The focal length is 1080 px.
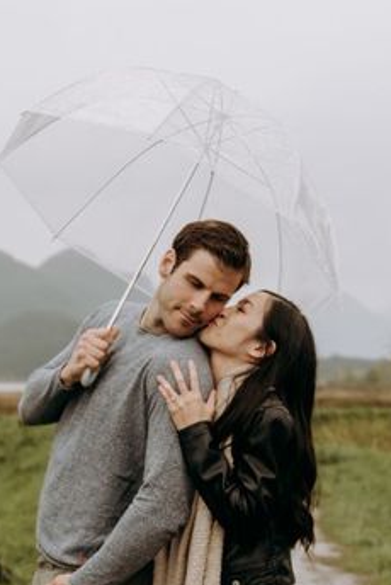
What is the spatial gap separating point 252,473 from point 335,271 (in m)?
1.06

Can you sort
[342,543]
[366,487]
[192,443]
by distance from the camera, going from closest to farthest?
1. [192,443]
2. [342,543]
3. [366,487]

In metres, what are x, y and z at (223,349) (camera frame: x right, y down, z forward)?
(0.08, 0.16, 3.03)

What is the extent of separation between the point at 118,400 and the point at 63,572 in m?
0.49

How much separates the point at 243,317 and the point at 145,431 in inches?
16.5

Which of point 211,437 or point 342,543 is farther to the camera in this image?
point 342,543

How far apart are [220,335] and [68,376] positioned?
0.44 metres

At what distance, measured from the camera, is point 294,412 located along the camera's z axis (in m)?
3.02

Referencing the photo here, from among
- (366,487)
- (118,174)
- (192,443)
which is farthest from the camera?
(366,487)

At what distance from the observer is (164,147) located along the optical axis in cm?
343

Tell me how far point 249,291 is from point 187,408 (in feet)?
2.12

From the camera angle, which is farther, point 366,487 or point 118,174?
point 366,487

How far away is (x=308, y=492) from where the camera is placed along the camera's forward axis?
3.01 m

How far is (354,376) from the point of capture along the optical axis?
61254mm

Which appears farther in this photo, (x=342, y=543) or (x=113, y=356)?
(x=342, y=543)

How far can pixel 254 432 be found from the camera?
2.90 metres

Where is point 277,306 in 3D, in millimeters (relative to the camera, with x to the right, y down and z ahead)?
(233, 41, 3054)

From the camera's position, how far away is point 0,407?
149 ft

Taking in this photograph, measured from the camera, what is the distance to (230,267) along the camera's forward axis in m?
2.95

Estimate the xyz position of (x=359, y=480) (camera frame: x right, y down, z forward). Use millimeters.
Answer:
(2689, 3083, 17706)

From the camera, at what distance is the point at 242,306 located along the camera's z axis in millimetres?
3054

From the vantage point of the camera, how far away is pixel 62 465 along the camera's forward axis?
9.76ft

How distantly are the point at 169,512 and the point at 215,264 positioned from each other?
676mm
